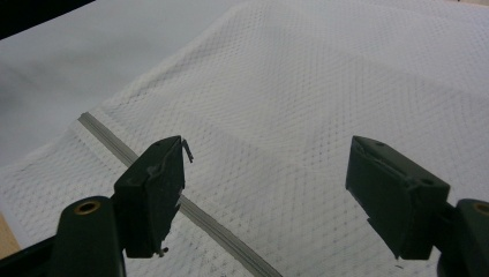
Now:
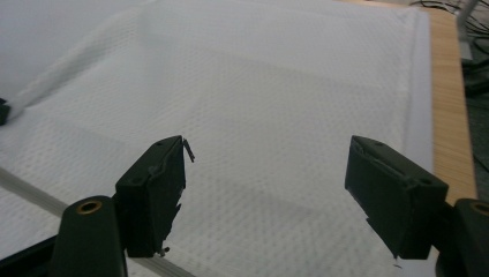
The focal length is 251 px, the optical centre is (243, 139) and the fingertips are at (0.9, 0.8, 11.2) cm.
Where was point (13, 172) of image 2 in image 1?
[131, 148]
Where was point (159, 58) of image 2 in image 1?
[281, 56]
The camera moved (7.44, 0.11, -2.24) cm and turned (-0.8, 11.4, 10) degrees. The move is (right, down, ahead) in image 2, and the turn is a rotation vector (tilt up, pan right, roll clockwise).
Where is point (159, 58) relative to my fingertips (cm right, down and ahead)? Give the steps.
In image 1: (281, 56)
Lens distortion: small
With the camera's turn undone = (281, 56) rotated by (0.8, -11.4, -10) degrees = (216, 51)
Disparity in x = 216 - 159 = 57 px
Pixels from centre = 216 - 243 = -27 px
Depth = (focal length * move right - pixels from centre * move ahead) / disparity = (251 * 7.44 - (-27) * (-2.24)) / 57 = (1867.44 - 60.48) / 57 = 1806.96 / 57 = 31.7 cm
Right of the camera = (x - centre x) * depth / focal length = (159 - 243) * 31.7 / 251 = -10.6 cm
Down from the camera = (y - centre y) * depth / focal length = (58 - 139) * 31.7 / 251 = -10.2 cm
From the fingertips = (right, down, depth) - fingertips = (-10.6, -10.2, 31.7) - (0.9, 0.8, 11.2) = (-11.5, -11.0, 20.5) cm
Between the fingers? no
